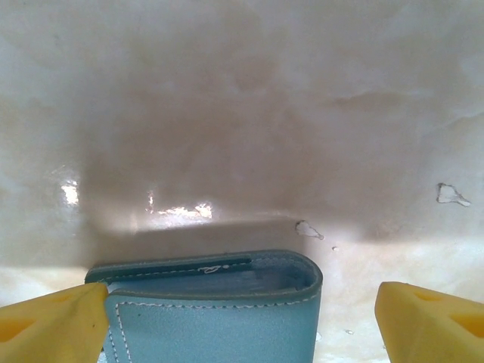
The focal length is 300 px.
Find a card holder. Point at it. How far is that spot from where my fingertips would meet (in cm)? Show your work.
Where the fingertips would meet: pixel (244, 297), depth ≈ 9.3 cm
Card holder: pixel (246, 306), depth ≈ 9.0 cm
Forward = object depth - fingertip depth = 9.0 - 9.3 = -0.3 cm
Right of the fingertips ≈ 0.1 cm
Down from the fingertips ≈ 0.2 cm
Straight-line distance = √(forward² + right² + down²) = √((-0.3)² + 0.1² + 0.2²) = 0.4 cm
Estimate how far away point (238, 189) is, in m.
0.10
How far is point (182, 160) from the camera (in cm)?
9.2
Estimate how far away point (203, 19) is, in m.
0.08
